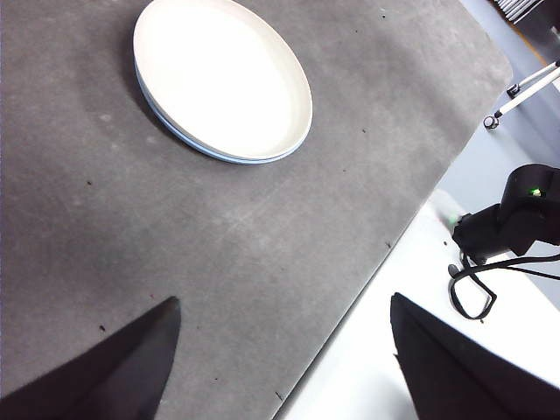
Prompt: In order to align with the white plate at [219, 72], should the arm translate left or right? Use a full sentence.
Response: To line up with the white plate at [219, 72], the gripper must shift left.

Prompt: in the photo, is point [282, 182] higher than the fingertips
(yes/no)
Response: Yes.

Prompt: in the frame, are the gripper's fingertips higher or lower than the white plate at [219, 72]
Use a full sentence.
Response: The gripper's fingertips are lower in the frame.

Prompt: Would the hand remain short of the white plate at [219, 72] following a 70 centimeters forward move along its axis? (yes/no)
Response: No

